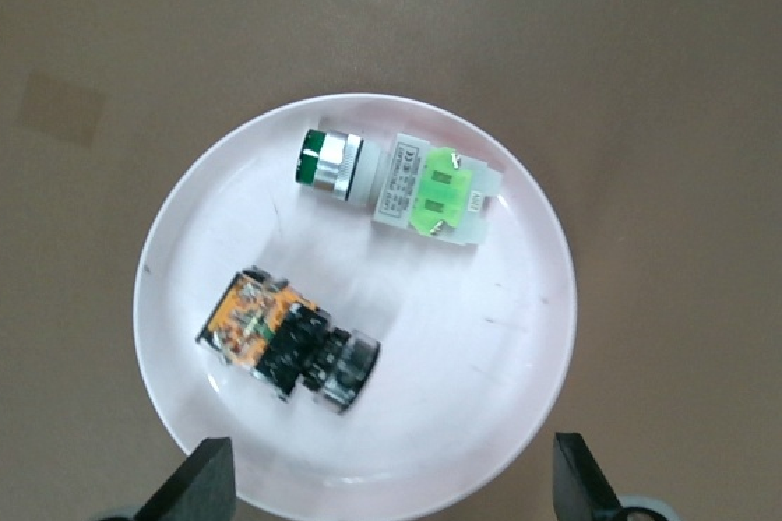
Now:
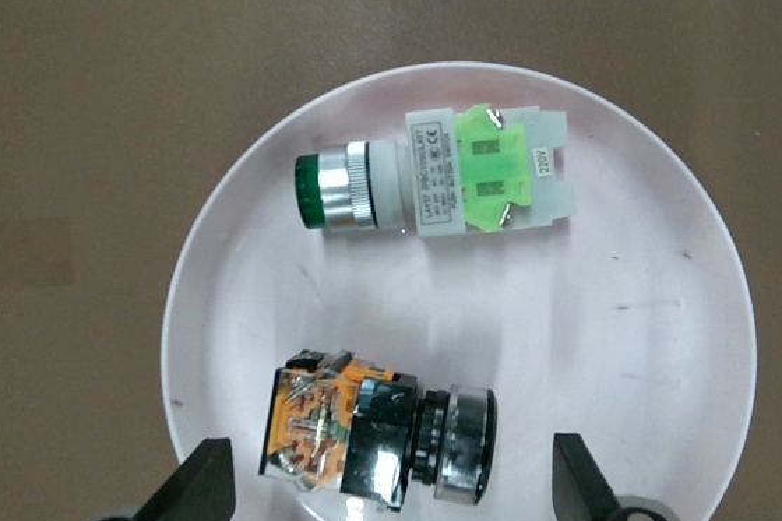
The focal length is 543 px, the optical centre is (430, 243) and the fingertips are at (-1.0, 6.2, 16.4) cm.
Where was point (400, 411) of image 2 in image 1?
[313, 332]
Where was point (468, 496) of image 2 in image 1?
[336, 407]
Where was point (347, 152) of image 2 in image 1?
[346, 141]
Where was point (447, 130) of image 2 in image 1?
[421, 155]
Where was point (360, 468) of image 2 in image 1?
[271, 362]
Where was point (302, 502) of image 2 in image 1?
[216, 372]
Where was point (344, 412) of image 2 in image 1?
[274, 319]
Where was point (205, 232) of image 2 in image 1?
[216, 155]
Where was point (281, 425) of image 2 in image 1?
[225, 312]
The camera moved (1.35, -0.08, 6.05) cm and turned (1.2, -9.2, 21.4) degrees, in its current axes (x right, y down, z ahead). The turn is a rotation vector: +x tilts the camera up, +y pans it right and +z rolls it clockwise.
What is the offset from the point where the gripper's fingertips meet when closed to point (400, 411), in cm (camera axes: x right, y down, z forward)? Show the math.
Match in image 1: (313, 332)
Lens distortion: small
Corrected for the turn = (313, 332) rotated by (-1.2, 9.2, -21.4) degrees = (441, 362)
Disparity in y = 362 - 411 = -49 px
Pixels from centre = 362 - 243 = 119 px
Depth = (focal length * move down - pixels from centre * move ahead) / disparity = (543 * (-0.08) - 119 * 6.05) / (-49) = (-43.44 - 719.95) / (-49) = -763.39 / (-49) = 15.6 cm
Right of the camera = (x - centre x) * depth / focal length = (400 - 430) * 15.6 / 543 = -0.9 cm
Down from the camera = (y - centre y) * depth / focal length = (411 - 243) * 15.6 / 543 = 4.8 cm
From the fingertips = (right, down, depth) - fingertips = (-0.9, 4.8, 15.6) - (-1.0, 6.2, 16.4) = (0.1, -1.4, -0.8) cm
Is that point where the fingertips would close? maybe
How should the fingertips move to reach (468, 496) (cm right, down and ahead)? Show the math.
Match in image 1: (336, 407)
Lens distortion: small
Corrected for the turn = (336, 407) rotated by (-1.2, 9.2, -21.4) degrees = (490, 425)
Disparity in y = 425 - 496 = -71 px
Pixels from centre = 425 - 243 = 182 px
Depth = (focal length * move down - pixels from centre * move ahead) / disparity = (543 * (-0.08) - 182 * 6.05) / (-71) = (-43.44 - 1101.1) / (-71) = -1144.54 / (-71) = 16.1 cm
Right of the camera = (x - centre x) * depth / focal length = (468 - 430) * 16.1 / 543 = 1.1 cm
Down from the camera = (y - centre y) * depth / focal length = (496 - 243) * 16.1 / 543 = 7.5 cm
From the fingertips = (right, down, depth) - fingertips = (1.1, 7.5, 16.1) - (-1.0, 6.2, 16.4) = (2.1, 1.3, -0.3) cm
Is that point where the fingertips would close? maybe
